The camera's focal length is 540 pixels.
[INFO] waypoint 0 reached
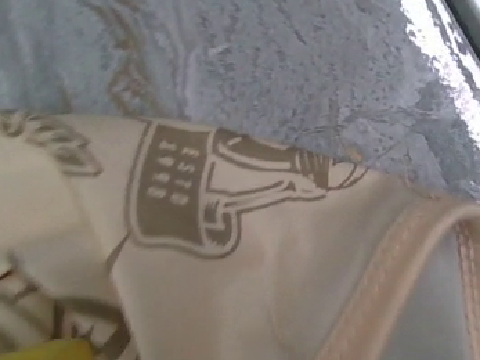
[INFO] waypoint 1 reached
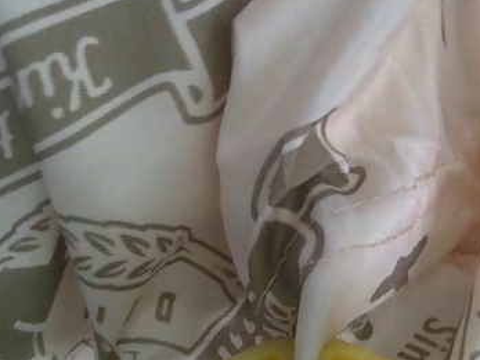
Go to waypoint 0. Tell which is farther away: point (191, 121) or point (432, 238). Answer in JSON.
{"estimate": "point (191, 121)"}
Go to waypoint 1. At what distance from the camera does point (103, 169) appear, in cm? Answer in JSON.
{"estimate_cm": 9.0}
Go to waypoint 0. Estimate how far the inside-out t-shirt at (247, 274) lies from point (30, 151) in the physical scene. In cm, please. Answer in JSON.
{"estimate_cm": 6.1}
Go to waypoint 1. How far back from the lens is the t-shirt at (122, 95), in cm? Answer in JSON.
{"estimate_cm": 8.9}
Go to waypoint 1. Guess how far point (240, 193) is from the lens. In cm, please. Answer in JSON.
{"estimate_cm": 8.9}
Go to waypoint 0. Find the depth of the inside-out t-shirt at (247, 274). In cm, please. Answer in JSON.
{"estimate_cm": 13.6}
